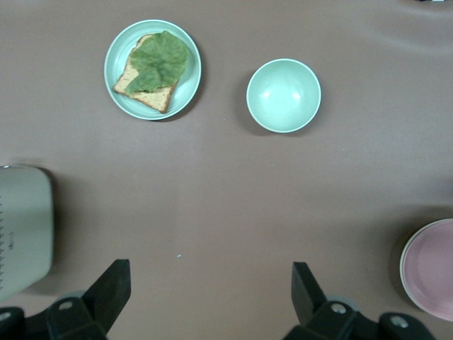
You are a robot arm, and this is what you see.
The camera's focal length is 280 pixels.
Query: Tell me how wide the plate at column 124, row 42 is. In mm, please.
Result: 199
